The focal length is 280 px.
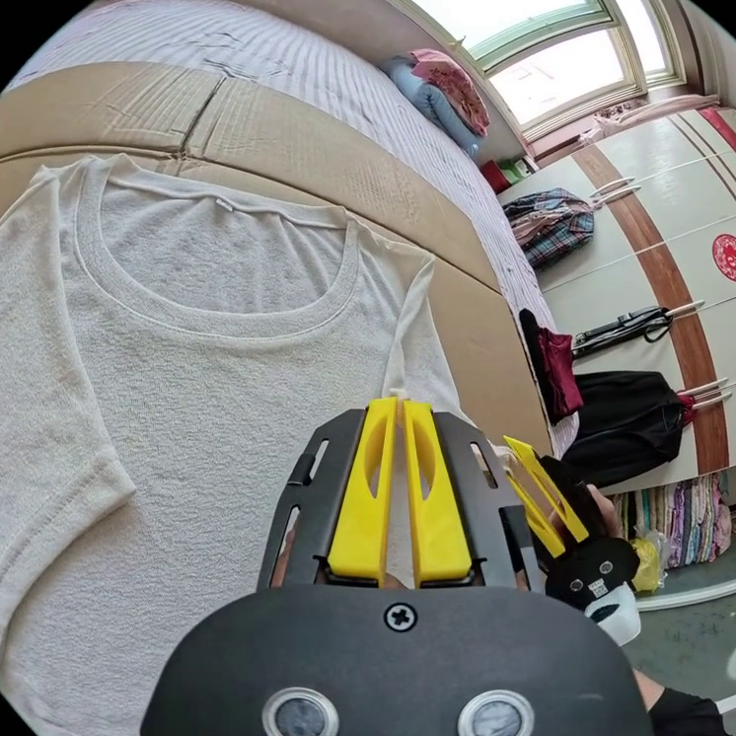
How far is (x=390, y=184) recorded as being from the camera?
48.7cm

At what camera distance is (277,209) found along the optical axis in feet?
0.87

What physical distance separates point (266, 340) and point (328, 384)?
62 mm

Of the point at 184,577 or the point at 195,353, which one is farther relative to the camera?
the point at 195,353

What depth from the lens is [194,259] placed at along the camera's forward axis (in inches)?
7.65

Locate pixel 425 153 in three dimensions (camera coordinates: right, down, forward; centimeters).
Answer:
(20.5, -85.3, 91.2)

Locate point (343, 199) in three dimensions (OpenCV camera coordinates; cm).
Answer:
(-3.8, -24.3, 36.7)

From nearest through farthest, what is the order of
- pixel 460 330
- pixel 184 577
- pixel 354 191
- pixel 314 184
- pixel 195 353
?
pixel 184 577
pixel 195 353
pixel 314 184
pixel 354 191
pixel 460 330

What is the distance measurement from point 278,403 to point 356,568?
0.16 metres

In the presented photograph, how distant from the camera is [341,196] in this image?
1.203 ft

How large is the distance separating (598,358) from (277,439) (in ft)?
7.61

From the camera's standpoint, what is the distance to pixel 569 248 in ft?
5.67

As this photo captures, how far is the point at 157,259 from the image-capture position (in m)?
0.17

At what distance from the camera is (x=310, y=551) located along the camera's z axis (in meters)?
0.06

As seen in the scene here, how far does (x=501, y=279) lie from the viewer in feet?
2.81

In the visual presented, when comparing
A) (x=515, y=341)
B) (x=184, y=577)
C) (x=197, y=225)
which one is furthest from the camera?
(x=515, y=341)

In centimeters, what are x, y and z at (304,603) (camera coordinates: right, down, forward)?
(-1.4, 4.8, 4.4)

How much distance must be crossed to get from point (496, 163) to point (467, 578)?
332.9cm

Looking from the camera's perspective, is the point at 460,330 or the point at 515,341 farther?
the point at 515,341

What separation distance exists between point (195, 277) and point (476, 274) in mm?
608

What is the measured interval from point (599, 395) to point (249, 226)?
2169mm

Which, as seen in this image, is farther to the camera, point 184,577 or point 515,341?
point 515,341

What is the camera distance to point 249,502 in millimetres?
160
